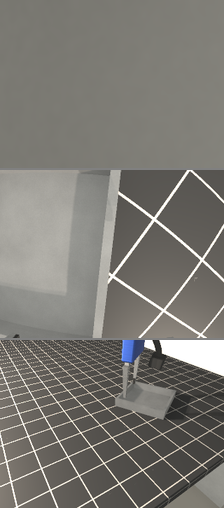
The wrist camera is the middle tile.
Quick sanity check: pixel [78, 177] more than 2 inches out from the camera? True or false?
True

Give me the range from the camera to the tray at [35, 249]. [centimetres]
Its depth is about 14 centimetres.

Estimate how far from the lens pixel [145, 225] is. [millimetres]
I'd estimate 142 millimetres.

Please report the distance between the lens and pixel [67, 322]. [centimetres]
Close to 15 centimetres.

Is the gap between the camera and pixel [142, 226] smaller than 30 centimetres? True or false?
True

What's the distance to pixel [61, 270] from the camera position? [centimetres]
Roughly 14 centimetres from the viewpoint.

